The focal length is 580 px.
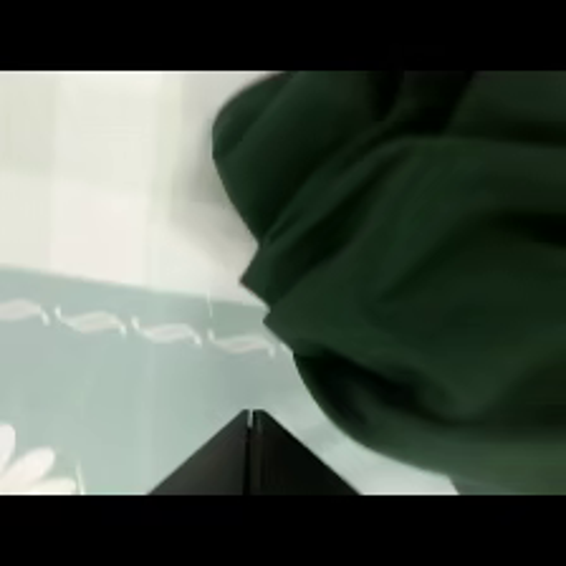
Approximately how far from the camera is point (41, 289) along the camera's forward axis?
0.276 m

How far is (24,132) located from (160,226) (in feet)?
0.228

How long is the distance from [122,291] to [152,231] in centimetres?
3.4

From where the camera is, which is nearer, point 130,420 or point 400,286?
point 400,286

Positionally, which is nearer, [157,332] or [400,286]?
[400,286]

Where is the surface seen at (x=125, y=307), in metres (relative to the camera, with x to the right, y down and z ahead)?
(-0.059, -0.004, 0.282)

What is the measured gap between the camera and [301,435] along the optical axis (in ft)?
1.026

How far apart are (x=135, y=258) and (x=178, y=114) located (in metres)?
0.068

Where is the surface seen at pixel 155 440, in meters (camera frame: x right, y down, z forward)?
(-0.048, 0.068, 0.309)

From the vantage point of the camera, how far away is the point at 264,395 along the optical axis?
0.995 ft

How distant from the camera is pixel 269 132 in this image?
0.691 feet

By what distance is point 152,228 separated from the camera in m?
0.268

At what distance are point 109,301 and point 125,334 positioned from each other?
0.060ft

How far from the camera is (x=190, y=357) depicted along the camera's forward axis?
29.3 centimetres

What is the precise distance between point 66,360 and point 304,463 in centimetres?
17.7

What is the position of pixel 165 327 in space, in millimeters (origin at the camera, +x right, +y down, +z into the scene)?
(-40, 6, 287)

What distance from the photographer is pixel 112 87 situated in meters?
0.244

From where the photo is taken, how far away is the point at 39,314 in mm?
281

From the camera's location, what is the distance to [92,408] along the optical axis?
0.985 ft

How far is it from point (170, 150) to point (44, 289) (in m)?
0.090
